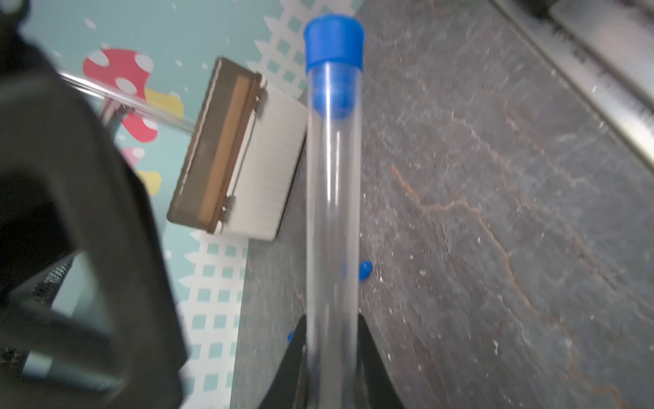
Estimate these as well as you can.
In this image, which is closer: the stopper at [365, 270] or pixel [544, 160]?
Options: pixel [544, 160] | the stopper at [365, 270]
pixel [544, 160]
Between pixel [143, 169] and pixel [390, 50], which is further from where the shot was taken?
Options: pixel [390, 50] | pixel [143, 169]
pixel [143, 169]
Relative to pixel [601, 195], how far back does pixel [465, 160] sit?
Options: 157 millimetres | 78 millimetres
78 millimetres
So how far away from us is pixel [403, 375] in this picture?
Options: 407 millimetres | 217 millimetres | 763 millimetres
217 millimetres
